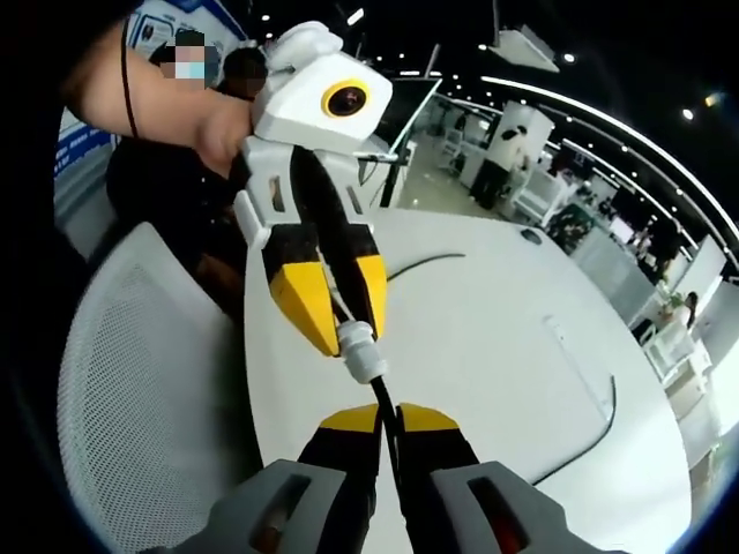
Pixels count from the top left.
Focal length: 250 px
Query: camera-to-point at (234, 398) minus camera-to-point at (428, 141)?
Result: -406.9 cm
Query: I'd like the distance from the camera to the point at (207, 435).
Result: 18.3 cm
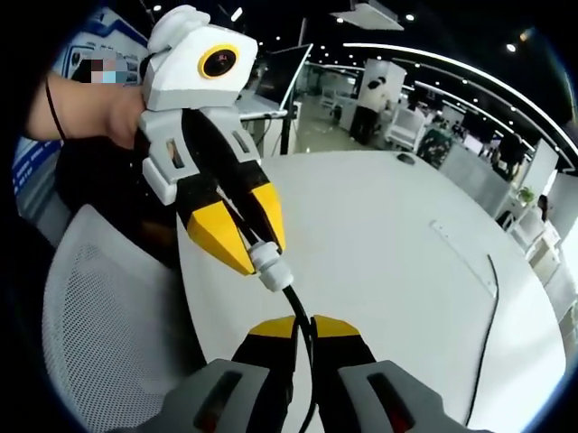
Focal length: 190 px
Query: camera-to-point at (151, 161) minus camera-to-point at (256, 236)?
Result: -4.0 cm
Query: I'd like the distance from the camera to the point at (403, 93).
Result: 328.4 cm
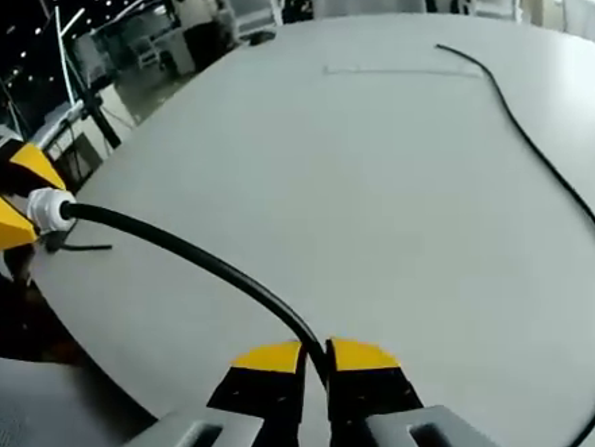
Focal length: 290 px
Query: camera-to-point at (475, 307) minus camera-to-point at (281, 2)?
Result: -202.0 cm
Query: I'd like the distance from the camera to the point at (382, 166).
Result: 28.9 cm
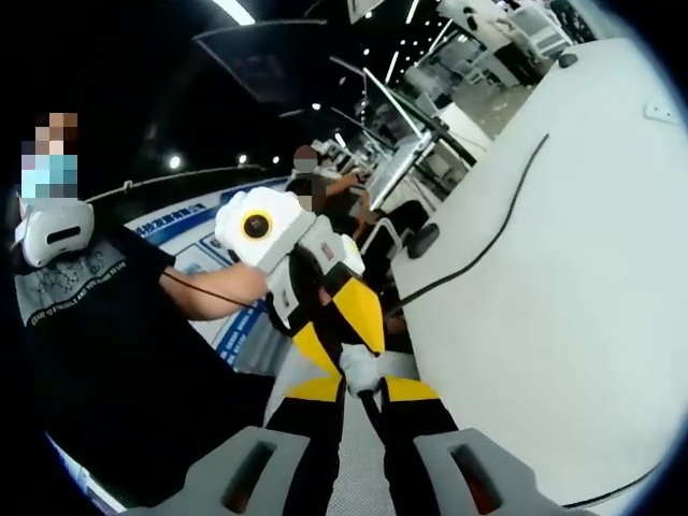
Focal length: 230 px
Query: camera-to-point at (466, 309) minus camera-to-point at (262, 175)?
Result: -324.7 cm
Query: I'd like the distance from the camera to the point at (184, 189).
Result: 204.3 cm
